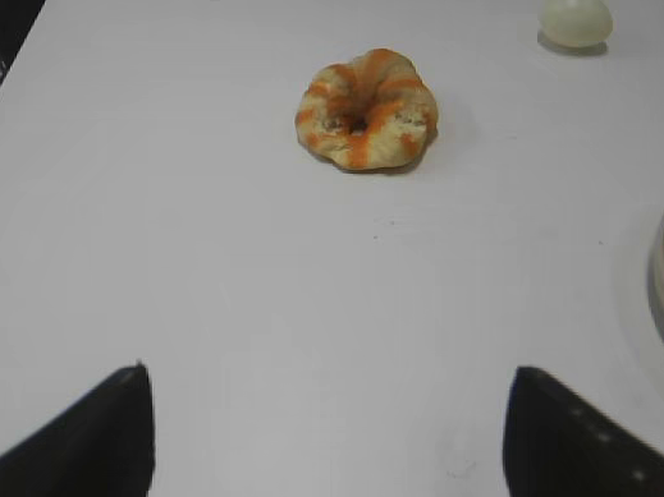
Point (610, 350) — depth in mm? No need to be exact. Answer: 371
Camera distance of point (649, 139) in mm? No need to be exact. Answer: 490
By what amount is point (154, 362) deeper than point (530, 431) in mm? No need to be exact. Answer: 244
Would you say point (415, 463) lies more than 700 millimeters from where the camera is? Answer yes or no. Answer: no
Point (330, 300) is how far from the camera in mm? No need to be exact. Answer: 382
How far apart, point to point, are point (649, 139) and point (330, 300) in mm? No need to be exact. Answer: 289
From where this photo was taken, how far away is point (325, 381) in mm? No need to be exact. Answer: 349
